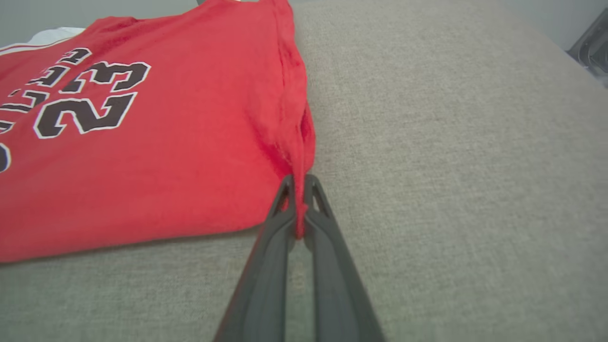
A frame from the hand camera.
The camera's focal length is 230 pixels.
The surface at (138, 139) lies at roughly 15.0 centimetres from the camera.
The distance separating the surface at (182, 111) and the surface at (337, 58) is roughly 13.3 centimetres.
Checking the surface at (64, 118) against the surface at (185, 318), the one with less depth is the surface at (185, 318).
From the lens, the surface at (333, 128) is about 16.0 centimetres away.
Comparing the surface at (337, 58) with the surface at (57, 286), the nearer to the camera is the surface at (57, 286).
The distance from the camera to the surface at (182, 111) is 16.2 centimetres.
